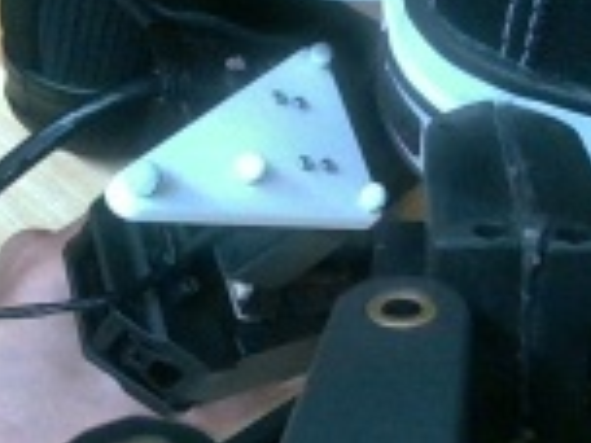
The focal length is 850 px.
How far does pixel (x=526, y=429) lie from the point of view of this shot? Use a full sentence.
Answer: Looking through the camera, pixel (x=526, y=429) is about 8.5 cm away.
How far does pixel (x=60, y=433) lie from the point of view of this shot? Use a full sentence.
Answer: Looking through the camera, pixel (x=60, y=433) is about 25.8 cm away.
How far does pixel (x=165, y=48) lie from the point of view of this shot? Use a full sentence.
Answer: Looking through the camera, pixel (x=165, y=48) is about 25.1 cm away.
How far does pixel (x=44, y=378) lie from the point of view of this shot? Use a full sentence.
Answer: Looking through the camera, pixel (x=44, y=378) is about 25.8 cm away.
